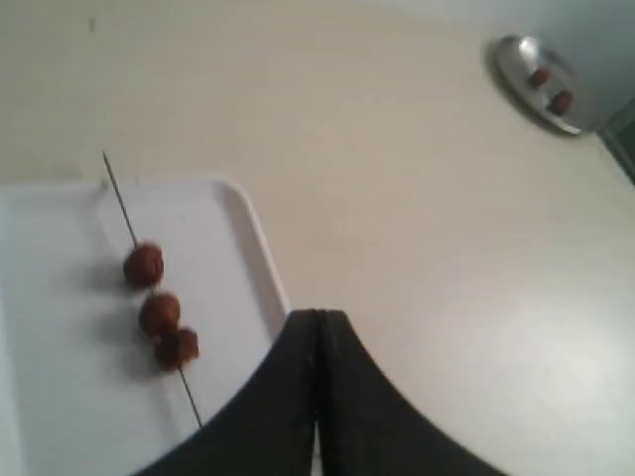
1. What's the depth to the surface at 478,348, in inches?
17.0 in.
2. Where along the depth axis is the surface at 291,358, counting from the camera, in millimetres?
91 mm.
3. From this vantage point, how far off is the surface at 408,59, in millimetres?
657 mm.
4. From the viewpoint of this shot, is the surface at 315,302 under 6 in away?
Nope.
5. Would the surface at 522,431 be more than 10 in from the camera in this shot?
Yep.
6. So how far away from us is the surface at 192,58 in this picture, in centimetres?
48.0 cm.
